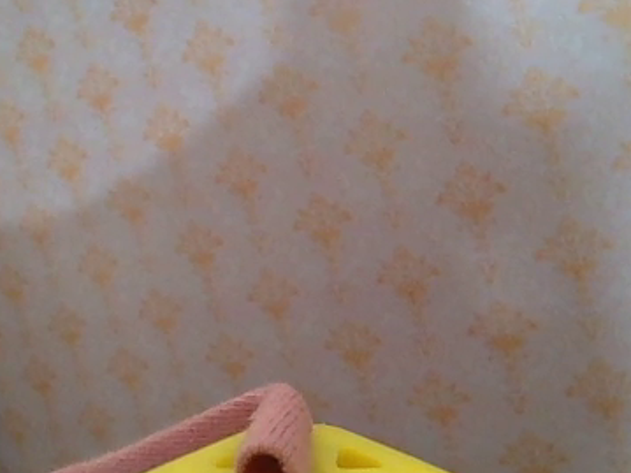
Out of the point at (x=162, y=401) and the point at (x=526, y=315), which one is the farther away?
The point at (x=162, y=401) is the farther one.
From the camera, how far is the point at (x=457, y=153) (inches)?
Around 22.9 inches.
How far away from the viewer does the point at (x=514, y=463) sit (inches)?
Approximately 24.8 inches.
What's nearer the camera in this picture, the point at (x=197, y=461) or the point at (x=341, y=225)?
The point at (x=197, y=461) is closer.
What's the depth to the point at (x=338, y=127) (inches)?
I'd estimate 24.3 inches.
